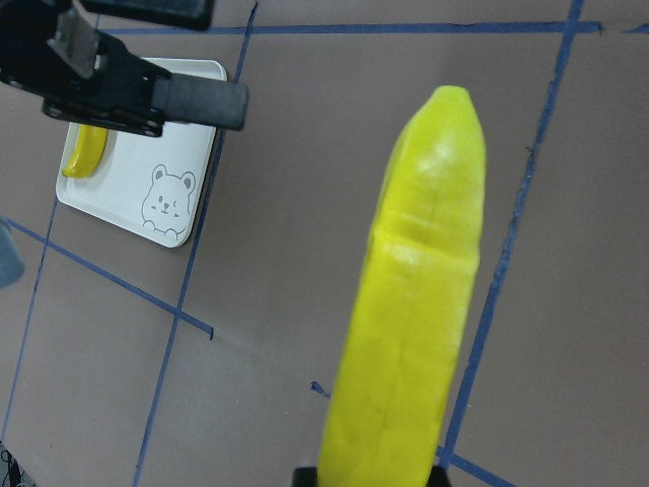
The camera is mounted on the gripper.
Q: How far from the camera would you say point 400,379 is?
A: 14.4 cm
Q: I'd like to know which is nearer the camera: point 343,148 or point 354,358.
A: point 354,358
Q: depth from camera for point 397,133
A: 49.0 cm
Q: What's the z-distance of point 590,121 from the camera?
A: 39.0 cm
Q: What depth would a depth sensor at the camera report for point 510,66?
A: 43.1 cm
